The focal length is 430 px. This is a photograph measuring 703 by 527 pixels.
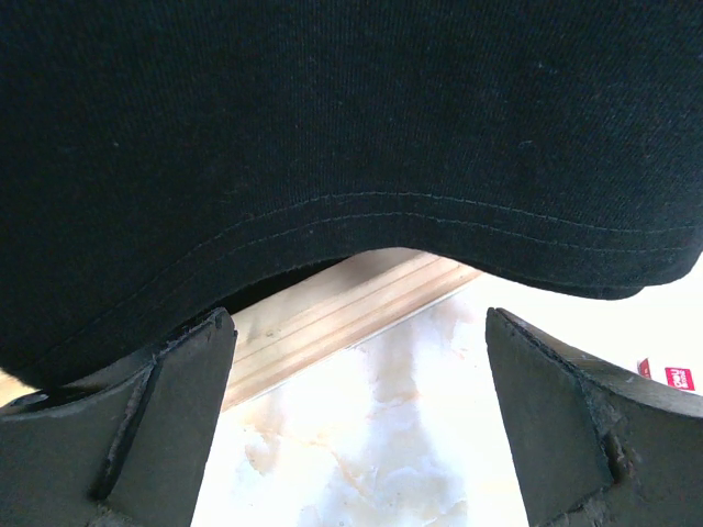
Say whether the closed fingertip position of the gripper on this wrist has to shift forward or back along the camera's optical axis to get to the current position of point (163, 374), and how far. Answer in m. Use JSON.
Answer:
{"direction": "back", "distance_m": 0.053}

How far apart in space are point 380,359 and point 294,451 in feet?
0.201

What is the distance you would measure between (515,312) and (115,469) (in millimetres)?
201

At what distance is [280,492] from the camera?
0.192 metres

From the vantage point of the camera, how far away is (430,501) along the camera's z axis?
0.183 m

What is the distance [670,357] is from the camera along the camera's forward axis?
20.6 cm

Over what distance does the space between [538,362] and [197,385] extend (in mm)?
89

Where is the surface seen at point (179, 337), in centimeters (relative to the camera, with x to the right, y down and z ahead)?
(-4.7, 1.9, 11.3)

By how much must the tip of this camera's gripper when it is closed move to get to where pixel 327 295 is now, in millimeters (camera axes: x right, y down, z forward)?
(-14, -5, 40)

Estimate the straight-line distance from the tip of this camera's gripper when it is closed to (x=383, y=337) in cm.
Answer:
8.6

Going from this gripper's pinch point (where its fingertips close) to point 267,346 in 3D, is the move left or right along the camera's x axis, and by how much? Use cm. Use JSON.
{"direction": "left", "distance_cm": 4.0}

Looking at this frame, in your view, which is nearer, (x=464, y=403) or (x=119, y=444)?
(x=119, y=444)

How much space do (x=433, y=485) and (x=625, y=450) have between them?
0.134m

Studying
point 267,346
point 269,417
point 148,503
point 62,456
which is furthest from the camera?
point 269,417

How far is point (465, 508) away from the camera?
0.589 ft

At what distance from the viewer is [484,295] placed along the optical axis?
239mm

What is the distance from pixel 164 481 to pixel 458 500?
13.2cm

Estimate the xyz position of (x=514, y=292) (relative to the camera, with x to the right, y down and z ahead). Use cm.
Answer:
(8.7, 1.6, 23.7)

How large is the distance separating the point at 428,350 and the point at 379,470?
2.49 inches

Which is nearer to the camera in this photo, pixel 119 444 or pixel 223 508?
pixel 119 444

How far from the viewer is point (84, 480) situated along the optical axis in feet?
0.229

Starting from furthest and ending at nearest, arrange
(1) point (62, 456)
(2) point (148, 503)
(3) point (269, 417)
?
(3) point (269, 417) → (2) point (148, 503) → (1) point (62, 456)

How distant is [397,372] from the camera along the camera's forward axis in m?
0.219

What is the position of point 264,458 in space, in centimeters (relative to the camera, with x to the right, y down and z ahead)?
(-4.4, 9.2, 20.2)

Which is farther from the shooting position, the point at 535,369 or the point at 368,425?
the point at 368,425

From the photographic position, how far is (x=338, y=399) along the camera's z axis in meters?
0.215

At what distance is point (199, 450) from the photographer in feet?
0.386
